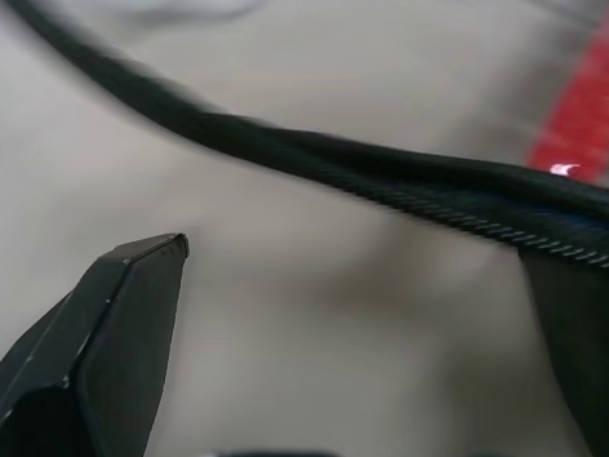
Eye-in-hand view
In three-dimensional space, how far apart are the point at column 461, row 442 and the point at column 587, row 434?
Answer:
About 1.9 centimetres
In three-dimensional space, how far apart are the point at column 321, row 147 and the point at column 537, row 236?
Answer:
About 3.1 centimetres
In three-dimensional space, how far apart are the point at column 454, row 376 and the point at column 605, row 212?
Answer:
About 4.1 centimetres
